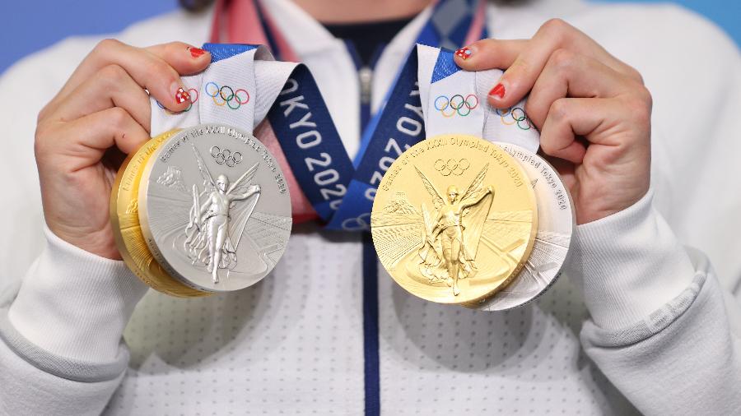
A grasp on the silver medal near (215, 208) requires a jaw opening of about 3.3in.
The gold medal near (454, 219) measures 3.4in across.
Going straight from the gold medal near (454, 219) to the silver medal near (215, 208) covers 4.7in.
